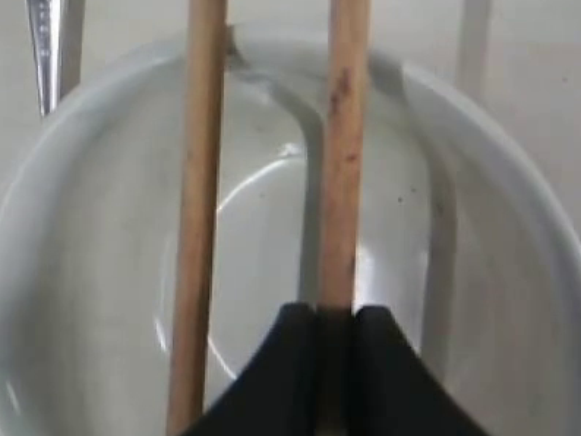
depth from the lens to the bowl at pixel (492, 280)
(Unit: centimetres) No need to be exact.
That's 18 cm.
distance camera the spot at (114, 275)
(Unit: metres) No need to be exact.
It's 0.18 m away.
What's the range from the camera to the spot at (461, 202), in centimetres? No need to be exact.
That's 17 cm.
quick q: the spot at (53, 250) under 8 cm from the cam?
no
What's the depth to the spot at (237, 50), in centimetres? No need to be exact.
That's 14 cm.
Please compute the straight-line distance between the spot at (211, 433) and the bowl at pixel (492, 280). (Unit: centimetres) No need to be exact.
I get 11 cm.
